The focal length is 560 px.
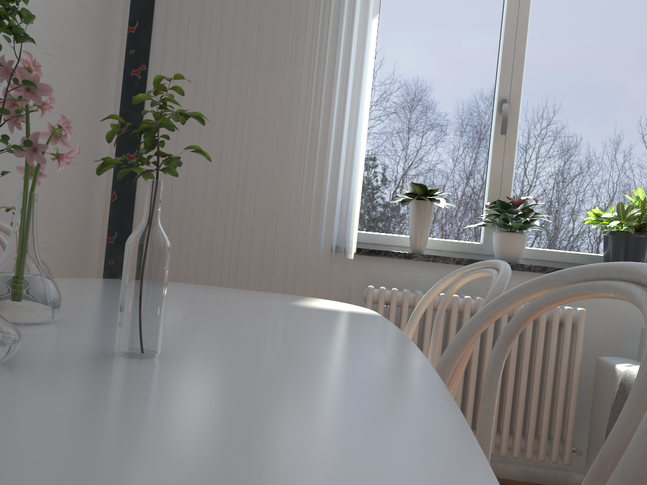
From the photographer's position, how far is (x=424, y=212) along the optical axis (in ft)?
8.15

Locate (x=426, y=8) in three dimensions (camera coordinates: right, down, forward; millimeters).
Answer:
(508, -1199, 2755)

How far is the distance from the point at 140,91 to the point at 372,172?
1.17 metres

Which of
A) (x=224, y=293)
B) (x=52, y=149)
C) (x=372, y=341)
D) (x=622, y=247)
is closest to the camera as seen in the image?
(x=372, y=341)

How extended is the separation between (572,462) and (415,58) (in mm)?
1993

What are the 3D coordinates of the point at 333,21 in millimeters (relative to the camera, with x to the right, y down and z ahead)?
(43, -1014, 2457)

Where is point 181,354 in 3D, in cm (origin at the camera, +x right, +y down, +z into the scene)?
(-16, 11, 62)

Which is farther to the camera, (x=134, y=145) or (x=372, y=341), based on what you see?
(x=134, y=145)

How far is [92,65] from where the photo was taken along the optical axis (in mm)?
2430

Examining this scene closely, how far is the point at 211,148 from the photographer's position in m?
2.51

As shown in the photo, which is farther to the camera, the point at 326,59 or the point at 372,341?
the point at 326,59

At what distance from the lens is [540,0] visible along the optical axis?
106 inches

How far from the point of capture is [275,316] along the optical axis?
1.04m

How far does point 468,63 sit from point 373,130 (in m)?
0.56

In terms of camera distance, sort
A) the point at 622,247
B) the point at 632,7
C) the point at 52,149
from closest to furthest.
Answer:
the point at 52,149 → the point at 622,247 → the point at 632,7

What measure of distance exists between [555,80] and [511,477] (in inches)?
72.5

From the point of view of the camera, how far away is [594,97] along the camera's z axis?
267 centimetres

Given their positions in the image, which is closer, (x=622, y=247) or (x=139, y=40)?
(x=622, y=247)

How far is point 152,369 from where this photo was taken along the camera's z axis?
536 mm

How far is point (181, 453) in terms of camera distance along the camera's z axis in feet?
1.10

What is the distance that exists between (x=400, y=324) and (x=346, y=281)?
0.32 m

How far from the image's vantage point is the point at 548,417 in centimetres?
222

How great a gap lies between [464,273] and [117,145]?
199 centimetres
